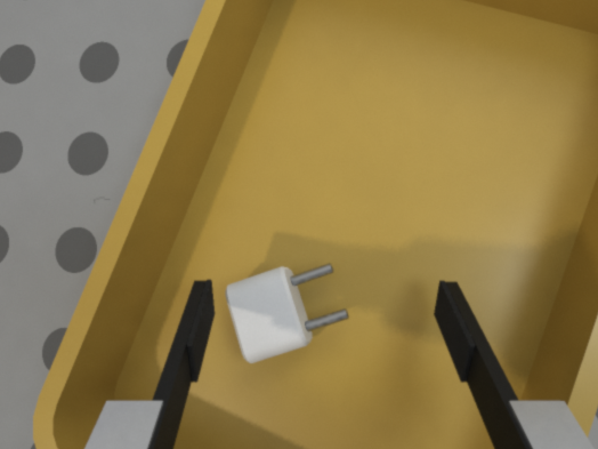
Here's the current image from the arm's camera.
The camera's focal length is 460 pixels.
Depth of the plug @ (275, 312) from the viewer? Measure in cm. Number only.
17.9

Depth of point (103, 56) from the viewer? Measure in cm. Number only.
23.5

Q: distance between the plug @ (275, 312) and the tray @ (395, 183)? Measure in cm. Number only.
7.5

